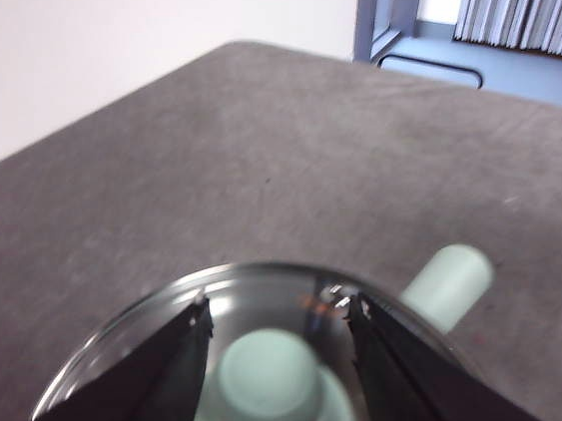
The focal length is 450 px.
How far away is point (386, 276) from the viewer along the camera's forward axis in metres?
0.400

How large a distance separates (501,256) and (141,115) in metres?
0.477

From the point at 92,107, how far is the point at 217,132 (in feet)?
0.610

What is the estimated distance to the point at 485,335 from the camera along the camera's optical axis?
14.01 inches

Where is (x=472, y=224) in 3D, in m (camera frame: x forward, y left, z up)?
(0.455, -0.191, -0.014)

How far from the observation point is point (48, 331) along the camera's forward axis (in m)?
0.354

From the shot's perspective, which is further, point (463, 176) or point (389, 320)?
point (463, 176)

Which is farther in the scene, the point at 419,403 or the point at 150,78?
the point at 150,78

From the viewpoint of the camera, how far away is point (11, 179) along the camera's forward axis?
1.658ft

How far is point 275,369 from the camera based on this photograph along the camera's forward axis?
127 millimetres

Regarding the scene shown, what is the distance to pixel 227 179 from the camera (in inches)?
20.23

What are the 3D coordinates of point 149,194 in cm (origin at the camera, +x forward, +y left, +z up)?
(49.0, 14.2, 1.8)

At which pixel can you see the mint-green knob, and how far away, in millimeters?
[268, 374], 126 millimeters

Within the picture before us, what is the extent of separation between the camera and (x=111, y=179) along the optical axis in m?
0.509

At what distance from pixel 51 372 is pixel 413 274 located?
0.972 ft

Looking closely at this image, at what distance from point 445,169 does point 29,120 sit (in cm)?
50.2

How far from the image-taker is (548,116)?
63.0 cm
